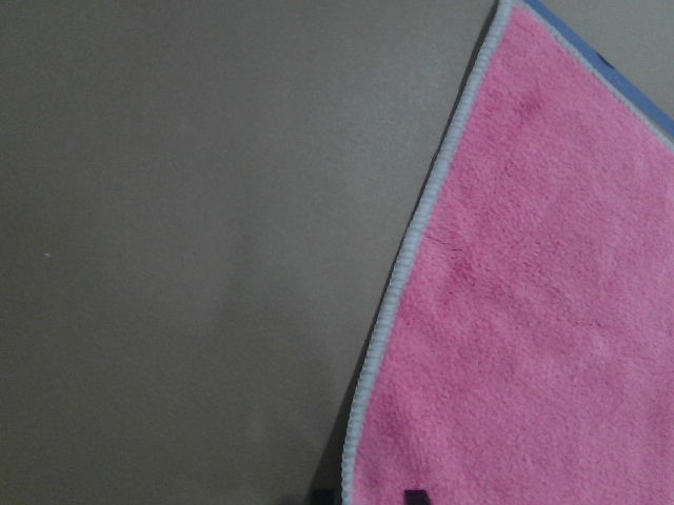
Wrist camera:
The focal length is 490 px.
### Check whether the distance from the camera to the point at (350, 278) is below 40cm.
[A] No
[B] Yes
B

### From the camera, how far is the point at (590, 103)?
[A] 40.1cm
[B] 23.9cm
B

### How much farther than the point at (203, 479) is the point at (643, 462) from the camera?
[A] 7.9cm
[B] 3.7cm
A

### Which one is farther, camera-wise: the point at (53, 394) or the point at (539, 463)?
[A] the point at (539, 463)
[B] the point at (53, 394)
A

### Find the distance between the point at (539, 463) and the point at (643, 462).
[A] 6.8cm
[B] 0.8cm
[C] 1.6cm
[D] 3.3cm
A

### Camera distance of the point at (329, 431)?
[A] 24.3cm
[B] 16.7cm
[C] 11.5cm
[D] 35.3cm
B

